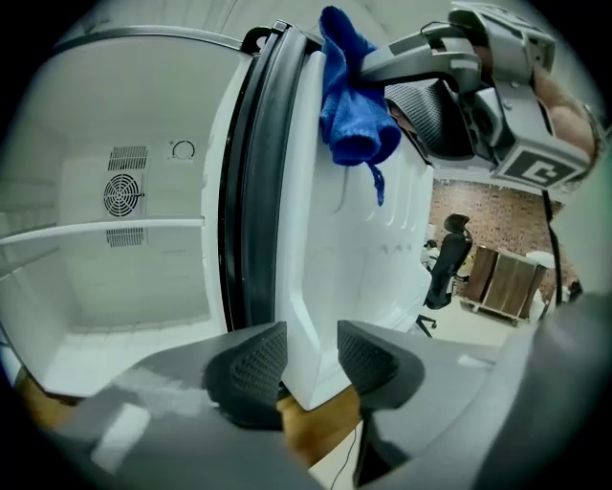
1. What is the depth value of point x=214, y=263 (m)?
Somewhere near 0.123 m.
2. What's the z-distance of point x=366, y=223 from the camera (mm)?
169 mm or so.
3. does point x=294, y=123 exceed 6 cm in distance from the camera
yes
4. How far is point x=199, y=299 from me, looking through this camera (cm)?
Approximately 28.3 cm.
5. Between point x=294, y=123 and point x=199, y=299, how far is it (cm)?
I'd say 38.5 cm.
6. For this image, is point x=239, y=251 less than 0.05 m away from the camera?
no
